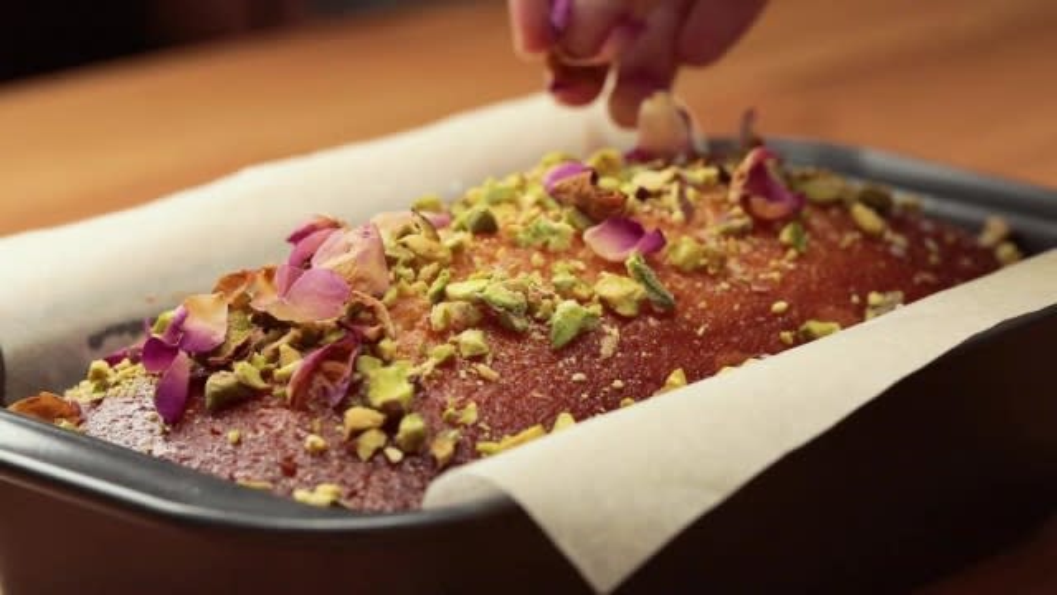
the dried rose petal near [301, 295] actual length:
0.7 inches
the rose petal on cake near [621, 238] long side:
0.7 inches
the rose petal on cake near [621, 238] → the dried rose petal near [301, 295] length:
3.1 inches
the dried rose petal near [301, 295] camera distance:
18.2 inches
